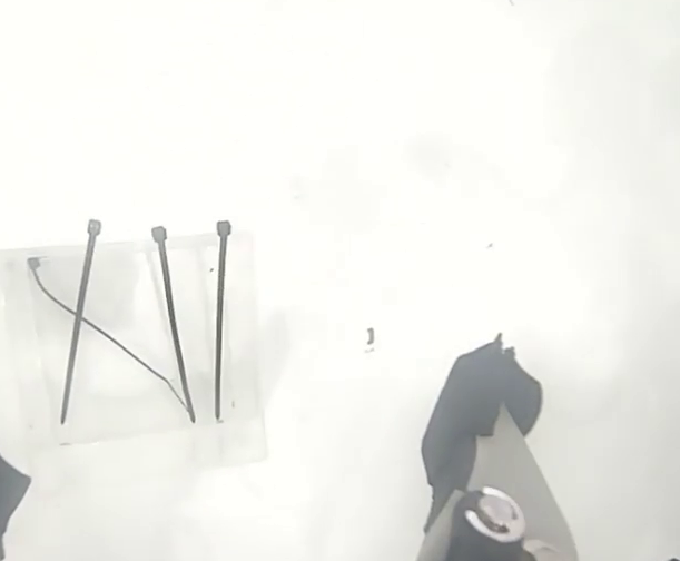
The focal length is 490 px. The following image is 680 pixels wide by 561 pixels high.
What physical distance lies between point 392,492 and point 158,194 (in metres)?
0.19

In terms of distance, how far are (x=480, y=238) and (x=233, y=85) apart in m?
0.14

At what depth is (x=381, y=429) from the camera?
264mm

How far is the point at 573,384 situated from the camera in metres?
0.31

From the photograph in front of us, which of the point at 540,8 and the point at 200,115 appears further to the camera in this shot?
the point at 540,8

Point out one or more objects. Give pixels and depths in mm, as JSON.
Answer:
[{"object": "counter", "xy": [528, 31], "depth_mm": 284}]

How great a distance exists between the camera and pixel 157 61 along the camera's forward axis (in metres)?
0.21

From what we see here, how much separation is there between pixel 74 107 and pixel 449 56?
0.17 metres

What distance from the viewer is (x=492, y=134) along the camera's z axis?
11.05 inches

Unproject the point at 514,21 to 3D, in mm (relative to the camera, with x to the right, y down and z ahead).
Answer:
(74, -119, 281)

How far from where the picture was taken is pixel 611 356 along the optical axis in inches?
12.71

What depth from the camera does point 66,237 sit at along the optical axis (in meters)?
0.20

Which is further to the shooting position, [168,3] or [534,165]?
[534,165]

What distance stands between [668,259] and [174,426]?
0.29 meters

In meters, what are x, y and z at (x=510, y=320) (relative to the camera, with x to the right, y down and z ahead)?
(0.083, 0.024, 0.293)

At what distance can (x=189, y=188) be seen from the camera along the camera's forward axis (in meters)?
0.22

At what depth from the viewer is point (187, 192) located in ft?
0.72

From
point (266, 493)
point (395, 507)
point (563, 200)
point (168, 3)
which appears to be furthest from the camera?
point (563, 200)
